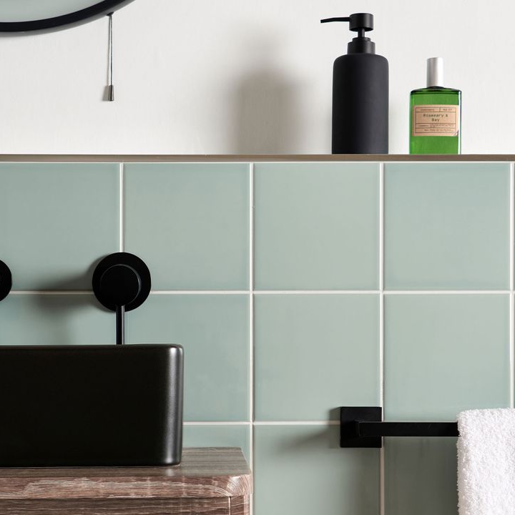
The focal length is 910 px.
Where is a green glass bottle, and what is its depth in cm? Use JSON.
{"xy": [434, 114], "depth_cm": 110.7}
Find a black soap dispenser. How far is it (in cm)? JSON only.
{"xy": [358, 94], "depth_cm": 110.4}
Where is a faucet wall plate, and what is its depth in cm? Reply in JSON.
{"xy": [121, 281], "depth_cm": 106.6}
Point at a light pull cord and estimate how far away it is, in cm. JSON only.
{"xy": [110, 57], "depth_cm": 116.3}
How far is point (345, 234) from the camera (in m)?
1.129
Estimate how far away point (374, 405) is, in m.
1.124
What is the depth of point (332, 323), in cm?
112.4
